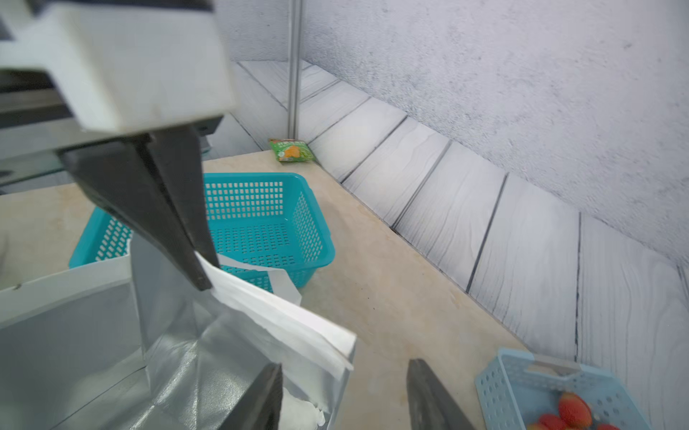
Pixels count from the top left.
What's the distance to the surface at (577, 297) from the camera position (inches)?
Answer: In this image, the depth of the surface at (577, 297) is roughly 16 inches.
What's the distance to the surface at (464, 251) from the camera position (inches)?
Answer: In this image, the depth of the surface at (464, 251) is roughly 21 inches.
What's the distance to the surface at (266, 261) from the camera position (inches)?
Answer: In this image, the depth of the surface at (266, 261) is roughly 19 inches.
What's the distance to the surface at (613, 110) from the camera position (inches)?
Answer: In this image, the depth of the surface at (613, 110) is roughly 14 inches.
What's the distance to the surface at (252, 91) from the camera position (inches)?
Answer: In this image, the depth of the surface at (252, 91) is roughly 29 inches.
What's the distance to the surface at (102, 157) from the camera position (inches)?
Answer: In this image, the depth of the surface at (102, 157) is roughly 4 inches.
